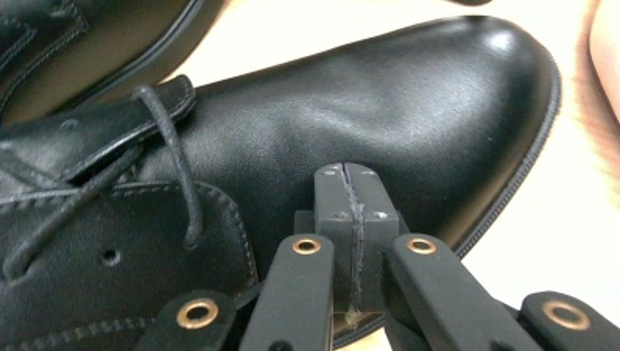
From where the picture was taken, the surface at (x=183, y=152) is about 9.1 centimeters away.
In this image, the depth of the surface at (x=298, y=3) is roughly 20.7 centimeters.
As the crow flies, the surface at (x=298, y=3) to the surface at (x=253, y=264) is 17.0 centimeters.
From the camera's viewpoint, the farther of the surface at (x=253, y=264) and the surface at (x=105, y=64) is the surface at (x=105, y=64).
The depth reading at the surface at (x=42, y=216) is 8.1 centimeters.
